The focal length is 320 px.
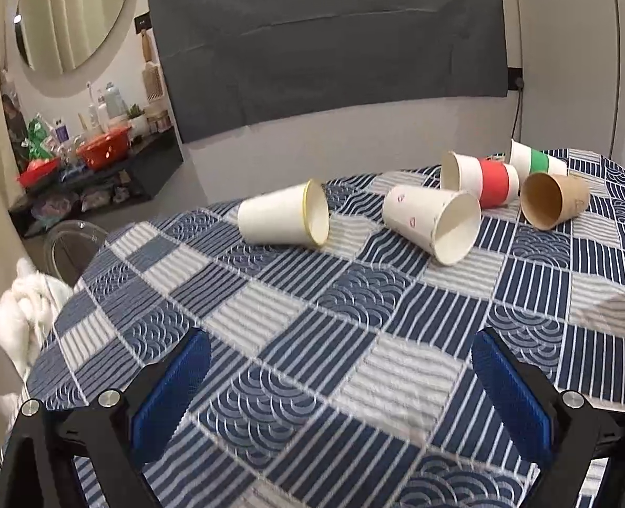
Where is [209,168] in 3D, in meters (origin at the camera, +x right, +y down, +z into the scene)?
(-0.361, -0.293, 1.057)

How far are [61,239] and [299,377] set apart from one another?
2.936 ft

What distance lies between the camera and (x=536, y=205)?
32.7cm

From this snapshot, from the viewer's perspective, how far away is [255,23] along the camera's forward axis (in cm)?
77.9

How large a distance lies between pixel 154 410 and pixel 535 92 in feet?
4.153

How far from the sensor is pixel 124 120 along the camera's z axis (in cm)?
79.4

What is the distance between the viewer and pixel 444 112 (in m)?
0.961

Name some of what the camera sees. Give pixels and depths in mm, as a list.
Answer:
- grey covered screen (325, 29): 800 mm
- plain white cup (283, 214): 337 mm
- brown cup (554, 200): 306 mm
- cluttered low shelf (156, 162): 852 mm
- red-banded cup (481, 179): 337 mm
- green-banded cup (536, 161): 347 mm

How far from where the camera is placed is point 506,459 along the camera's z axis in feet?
0.477

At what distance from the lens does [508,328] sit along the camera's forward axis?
226 millimetres

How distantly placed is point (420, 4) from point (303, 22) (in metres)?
0.377

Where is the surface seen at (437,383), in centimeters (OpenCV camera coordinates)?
(8.8, 9.4, 20.6)

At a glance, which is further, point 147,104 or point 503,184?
point 147,104

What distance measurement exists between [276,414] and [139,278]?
0.273m

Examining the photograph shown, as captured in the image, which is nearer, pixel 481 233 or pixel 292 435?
pixel 292 435

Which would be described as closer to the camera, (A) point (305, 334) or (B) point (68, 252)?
(A) point (305, 334)

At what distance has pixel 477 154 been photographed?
3.452 ft

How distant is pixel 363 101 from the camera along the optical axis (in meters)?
0.939
